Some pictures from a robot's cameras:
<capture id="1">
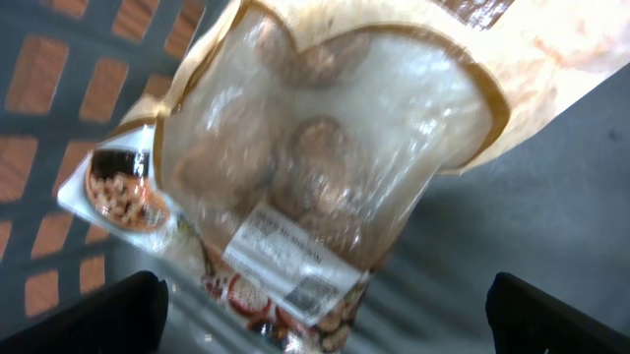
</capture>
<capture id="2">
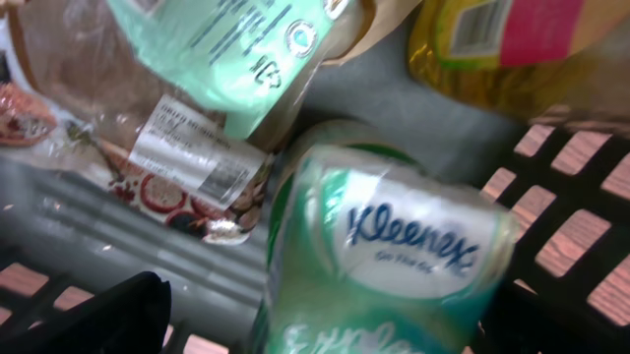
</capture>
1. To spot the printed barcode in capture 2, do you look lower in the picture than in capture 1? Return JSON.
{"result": "no"}
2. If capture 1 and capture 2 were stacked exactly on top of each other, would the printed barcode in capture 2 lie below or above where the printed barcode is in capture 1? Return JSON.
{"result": "above"}
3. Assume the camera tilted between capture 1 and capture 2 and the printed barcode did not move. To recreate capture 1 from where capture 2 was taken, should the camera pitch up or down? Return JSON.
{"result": "up"}
